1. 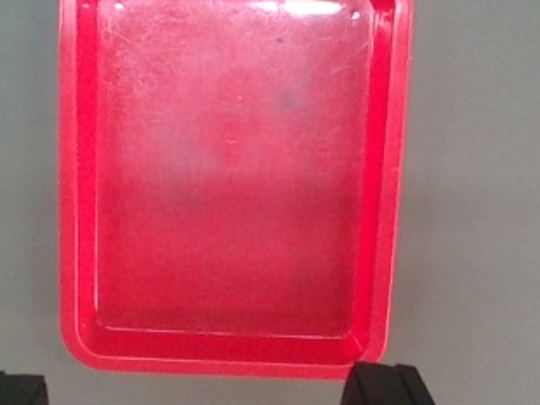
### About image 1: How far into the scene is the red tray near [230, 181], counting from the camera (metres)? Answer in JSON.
{"value_m": 0.548}

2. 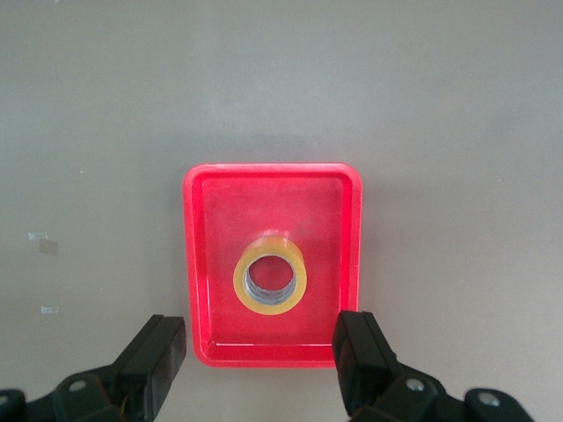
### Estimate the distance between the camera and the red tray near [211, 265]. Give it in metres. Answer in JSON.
{"value_m": 0.556}

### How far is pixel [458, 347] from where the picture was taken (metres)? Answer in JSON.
{"value_m": 0.574}

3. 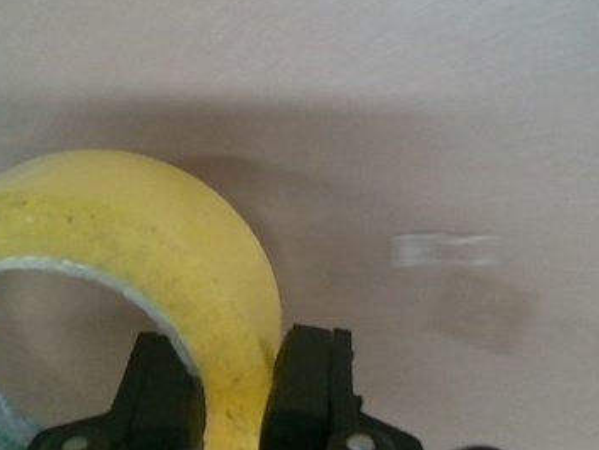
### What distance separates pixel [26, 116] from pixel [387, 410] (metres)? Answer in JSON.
{"value_m": 0.157}

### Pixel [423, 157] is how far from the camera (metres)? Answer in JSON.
{"value_m": 0.211}

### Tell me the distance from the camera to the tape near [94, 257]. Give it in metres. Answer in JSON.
{"value_m": 0.128}

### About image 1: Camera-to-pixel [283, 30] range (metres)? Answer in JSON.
{"value_m": 0.525}

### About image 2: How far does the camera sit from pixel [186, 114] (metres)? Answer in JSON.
{"value_m": 0.513}

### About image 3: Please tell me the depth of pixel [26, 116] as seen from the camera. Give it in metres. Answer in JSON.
{"value_m": 0.212}

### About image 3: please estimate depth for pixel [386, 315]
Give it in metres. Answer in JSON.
{"value_m": 0.225}

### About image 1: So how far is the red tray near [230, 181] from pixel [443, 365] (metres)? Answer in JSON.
{"value_m": 0.243}

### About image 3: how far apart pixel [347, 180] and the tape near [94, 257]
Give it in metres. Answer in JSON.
{"value_m": 0.104}

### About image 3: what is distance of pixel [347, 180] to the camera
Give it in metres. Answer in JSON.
{"value_m": 0.214}

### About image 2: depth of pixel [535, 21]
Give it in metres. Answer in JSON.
{"value_m": 0.478}

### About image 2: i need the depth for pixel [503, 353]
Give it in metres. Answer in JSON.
{"value_m": 0.574}

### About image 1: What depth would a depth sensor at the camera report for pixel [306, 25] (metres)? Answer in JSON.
{"value_m": 0.525}

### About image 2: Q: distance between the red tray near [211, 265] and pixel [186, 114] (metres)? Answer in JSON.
{"value_m": 0.239}

